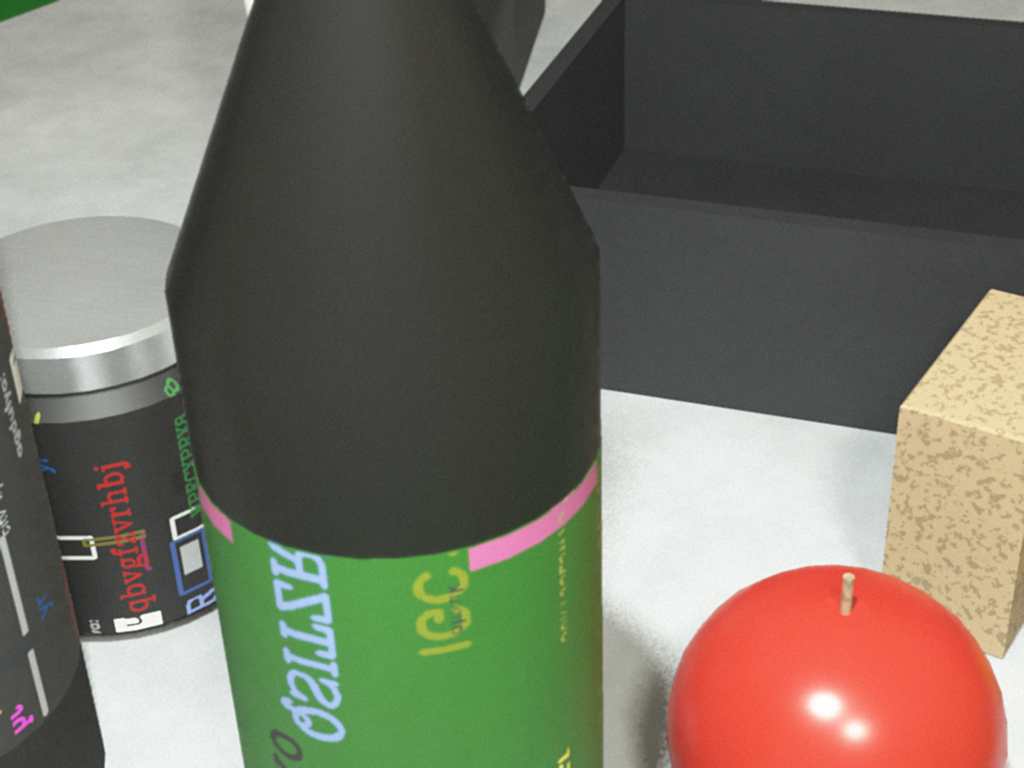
**Question:** Could you check which is nearer to the camera, the spot at pixel (632, 341) or the spot at pixel (74, 516)?
**Answer:** The spot at pixel (74, 516)

**Question:** What depth does the camera see the spot at pixel (240, 575) at? No need to be exact. Don't use digits.
**Answer:** Thirty centimetres

**Question:** How far does the camera sit from the spot at pixel (45, 242)? No need to be exact. Don't use digits.
**Answer:** Forty-nine centimetres

**Question:** Which one's further back, the spot at pixel (637, 392) or the spot at pixel (533, 553)?
**Answer:** The spot at pixel (637, 392)

**Question:** Distance from camera to the spot at pixel (984, 197): does it exceed 200 centimetres?
**Answer:** No

**Question:** The spot at pixel (74, 516) to the spot at pixel (984, 197), how far? No need to be exact. Don't use digits.
**Answer:** Forty-two centimetres

